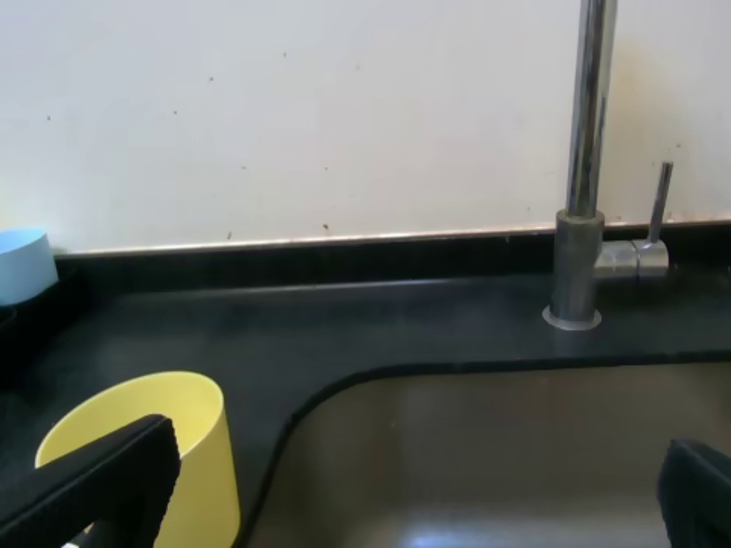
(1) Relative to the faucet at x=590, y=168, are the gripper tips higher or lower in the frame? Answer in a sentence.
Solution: The gripper tips are lower in the frame.
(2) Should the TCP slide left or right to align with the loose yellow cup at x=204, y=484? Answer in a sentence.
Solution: The side of the gripper that the loose yellow cup at x=204, y=484 is on is the left.
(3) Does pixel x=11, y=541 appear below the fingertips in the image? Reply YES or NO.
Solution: YES.
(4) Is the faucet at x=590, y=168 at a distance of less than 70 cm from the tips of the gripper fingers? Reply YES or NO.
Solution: YES
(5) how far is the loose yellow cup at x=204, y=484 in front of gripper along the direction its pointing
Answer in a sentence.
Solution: The remaining forward travel before the fingers are even with the loose yellow cup at x=204, y=484 is 8.0 cm.
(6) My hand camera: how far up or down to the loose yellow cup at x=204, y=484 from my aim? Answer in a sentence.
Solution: In the wrist view, the vertical jog that puts the tool tip in line with the loose yellow cup at x=204, y=484 is 10.9 cm down.
